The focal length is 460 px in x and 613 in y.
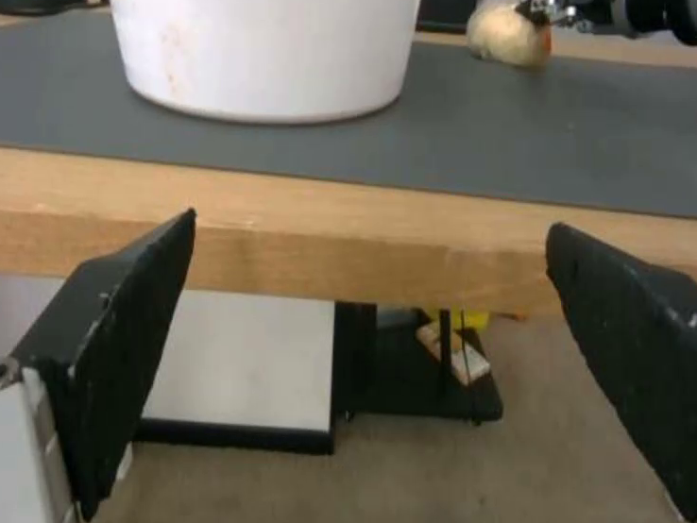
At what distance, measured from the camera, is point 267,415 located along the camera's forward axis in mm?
1104

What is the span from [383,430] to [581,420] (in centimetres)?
55.5

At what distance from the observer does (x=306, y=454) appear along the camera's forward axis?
111.5 cm

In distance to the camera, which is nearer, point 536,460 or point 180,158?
point 180,158

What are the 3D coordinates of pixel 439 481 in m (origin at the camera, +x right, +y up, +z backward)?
(0.211, -0.384, -1.093)

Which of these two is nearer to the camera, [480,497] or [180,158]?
[180,158]

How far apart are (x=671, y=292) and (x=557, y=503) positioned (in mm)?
1153

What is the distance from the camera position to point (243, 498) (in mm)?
1015

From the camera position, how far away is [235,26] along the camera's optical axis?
0.226 metres

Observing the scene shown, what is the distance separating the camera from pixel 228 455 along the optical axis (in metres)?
1.091

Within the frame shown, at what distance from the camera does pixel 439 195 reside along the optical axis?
0.210 meters

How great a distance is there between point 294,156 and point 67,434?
0.538 ft

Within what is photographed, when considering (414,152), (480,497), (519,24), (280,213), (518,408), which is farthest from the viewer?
(518,408)

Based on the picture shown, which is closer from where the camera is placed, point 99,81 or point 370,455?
point 99,81

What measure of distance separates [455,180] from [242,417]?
3.233 ft

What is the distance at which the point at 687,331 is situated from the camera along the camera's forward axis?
81 mm

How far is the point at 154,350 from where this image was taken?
11.1cm

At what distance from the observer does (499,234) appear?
0.611 feet

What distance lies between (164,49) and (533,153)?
0.682 ft

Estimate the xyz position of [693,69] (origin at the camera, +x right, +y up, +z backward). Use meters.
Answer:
(0.418, 0.175, -0.560)

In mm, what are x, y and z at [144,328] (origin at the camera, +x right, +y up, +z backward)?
(-48, -12, -106)

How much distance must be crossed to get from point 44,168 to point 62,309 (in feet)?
0.465

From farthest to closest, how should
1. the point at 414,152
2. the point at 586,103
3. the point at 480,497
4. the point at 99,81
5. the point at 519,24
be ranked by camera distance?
the point at 480,497 → the point at 519,24 → the point at 586,103 → the point at 99,81 → the point at 414,152
